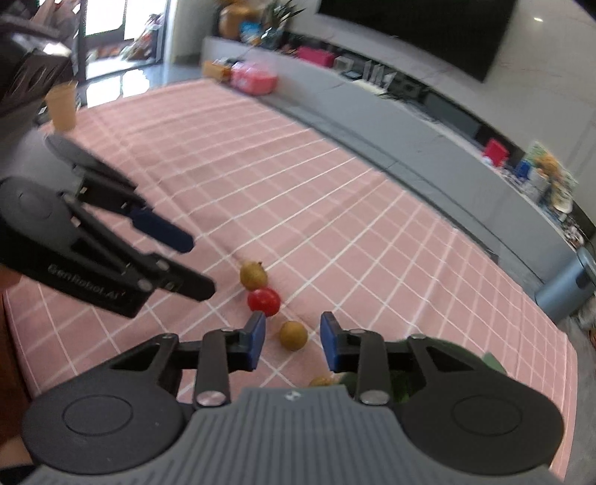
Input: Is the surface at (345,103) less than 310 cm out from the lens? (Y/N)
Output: Y
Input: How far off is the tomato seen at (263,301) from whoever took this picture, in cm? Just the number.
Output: 23.6
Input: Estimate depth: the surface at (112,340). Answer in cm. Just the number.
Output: 19.4
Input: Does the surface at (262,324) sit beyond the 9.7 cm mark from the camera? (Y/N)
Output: Y
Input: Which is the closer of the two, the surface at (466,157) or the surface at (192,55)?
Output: surface at (466,157)
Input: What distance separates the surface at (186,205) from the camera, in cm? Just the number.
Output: 31.7
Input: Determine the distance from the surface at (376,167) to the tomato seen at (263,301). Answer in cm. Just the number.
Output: 135.3
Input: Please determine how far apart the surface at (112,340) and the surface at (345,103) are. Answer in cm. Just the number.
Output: 173.0
